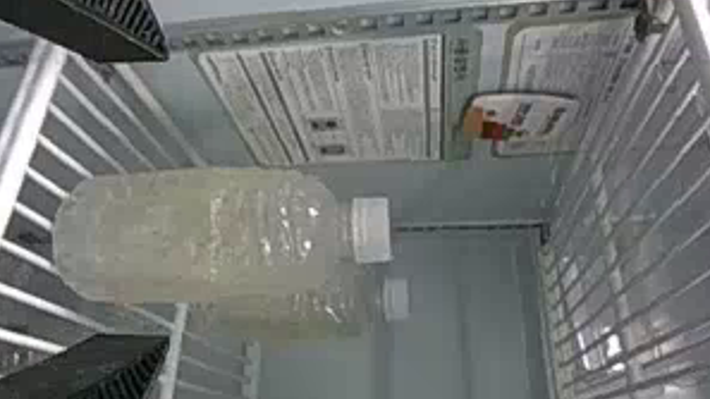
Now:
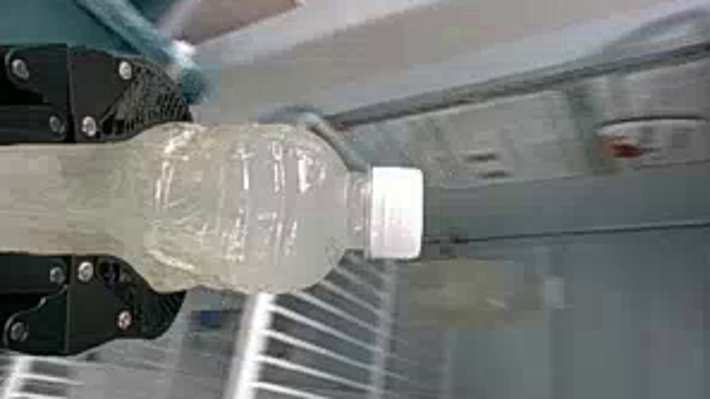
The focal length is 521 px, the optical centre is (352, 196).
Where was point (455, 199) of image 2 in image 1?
hidden
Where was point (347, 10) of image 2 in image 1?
out of view
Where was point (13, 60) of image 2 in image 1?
moved
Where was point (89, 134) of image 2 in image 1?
moved
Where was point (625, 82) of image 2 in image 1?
[516, 39]
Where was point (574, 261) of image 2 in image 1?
[400, 261]
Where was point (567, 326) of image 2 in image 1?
[391, 334]
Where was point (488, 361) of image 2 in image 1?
[301, 379]
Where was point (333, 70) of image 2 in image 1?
out of view
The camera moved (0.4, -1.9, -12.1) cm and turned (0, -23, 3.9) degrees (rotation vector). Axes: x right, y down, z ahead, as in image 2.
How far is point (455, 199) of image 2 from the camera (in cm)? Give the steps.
Match in image 1: hidden, so can't triangulate
Depth ≈ 54.3 cm
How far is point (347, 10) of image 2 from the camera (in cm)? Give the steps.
Match in image 1: out of view, so can't triangulate
Depth ≈ 34.1 cm
